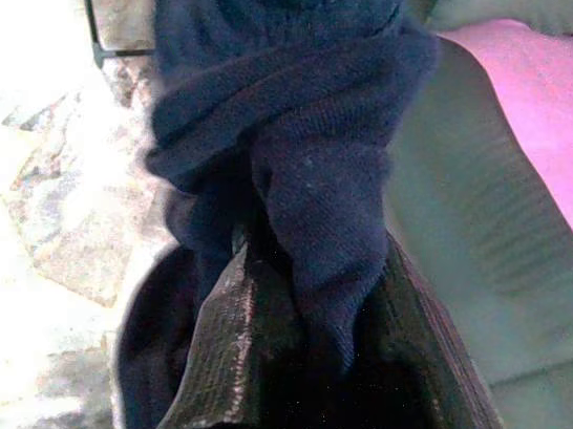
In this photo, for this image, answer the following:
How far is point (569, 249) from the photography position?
21.92 inches

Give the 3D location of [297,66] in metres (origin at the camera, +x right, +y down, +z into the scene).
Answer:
(0.002, -0.026, 0.074)

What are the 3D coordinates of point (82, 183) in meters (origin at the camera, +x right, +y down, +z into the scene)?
(-0.461, -0.071, 0.937)

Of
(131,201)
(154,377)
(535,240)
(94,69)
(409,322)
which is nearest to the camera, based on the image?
(409,322)

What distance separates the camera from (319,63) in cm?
7.3

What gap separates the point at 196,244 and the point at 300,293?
0.157 feet

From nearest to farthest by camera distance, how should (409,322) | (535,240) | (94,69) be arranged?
(409,322) < (535,240) < (94,69)

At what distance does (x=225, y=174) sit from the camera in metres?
0.089

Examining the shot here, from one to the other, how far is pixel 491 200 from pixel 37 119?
1021 millimetres

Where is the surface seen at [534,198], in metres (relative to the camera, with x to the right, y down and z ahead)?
(0.339, -0.022, 0.593)

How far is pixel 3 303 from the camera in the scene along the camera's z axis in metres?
0.770

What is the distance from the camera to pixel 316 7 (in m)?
0.077

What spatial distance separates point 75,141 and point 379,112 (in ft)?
3.540

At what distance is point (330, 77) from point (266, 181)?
0.069ft

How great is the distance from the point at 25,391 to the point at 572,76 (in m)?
1.058

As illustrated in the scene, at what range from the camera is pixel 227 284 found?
2.54 inches

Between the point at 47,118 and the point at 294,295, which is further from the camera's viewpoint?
the point at 47,118

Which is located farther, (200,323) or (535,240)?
(535,240)

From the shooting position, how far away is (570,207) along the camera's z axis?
0.563 meters

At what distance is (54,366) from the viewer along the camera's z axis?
2.406 feet

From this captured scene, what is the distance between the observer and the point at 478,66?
2.161 ft

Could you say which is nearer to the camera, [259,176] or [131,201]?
[259,176]

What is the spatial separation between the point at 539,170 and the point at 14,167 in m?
1.020
